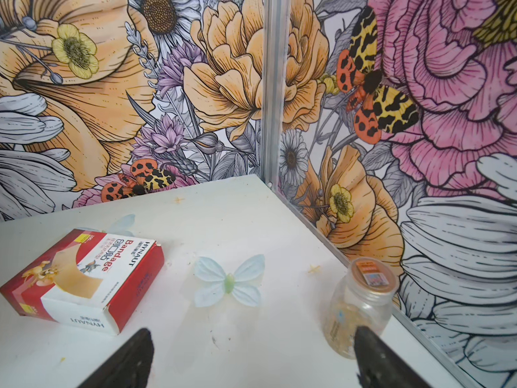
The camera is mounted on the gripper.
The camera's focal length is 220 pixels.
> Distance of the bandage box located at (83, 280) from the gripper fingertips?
25.1 cm
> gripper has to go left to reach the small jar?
Nope
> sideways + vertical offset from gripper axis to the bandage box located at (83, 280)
Left 19.4 cm, down 9.4 cm
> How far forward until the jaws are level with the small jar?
7.6 cm
